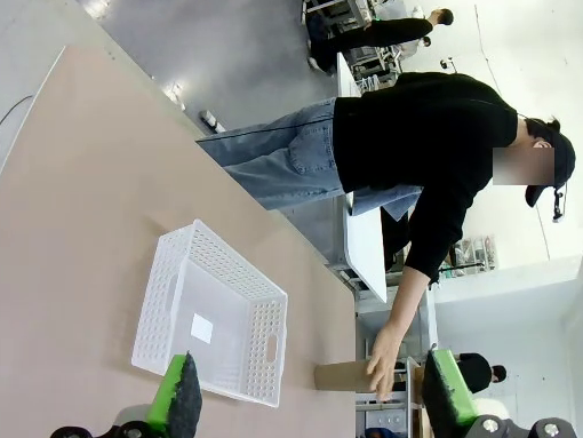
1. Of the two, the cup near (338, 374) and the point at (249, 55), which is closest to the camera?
the cup near (338, 374)
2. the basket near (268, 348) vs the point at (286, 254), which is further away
the point at (286, 254)
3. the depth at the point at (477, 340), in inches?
166.7 inches
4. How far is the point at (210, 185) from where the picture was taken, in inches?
28.7 inches
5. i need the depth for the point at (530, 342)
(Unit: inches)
156.0 inches
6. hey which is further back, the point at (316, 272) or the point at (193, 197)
the point at (316, 272)
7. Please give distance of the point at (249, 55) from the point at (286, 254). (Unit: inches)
92.1 inches
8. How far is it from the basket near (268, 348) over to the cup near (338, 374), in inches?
12.7 inches
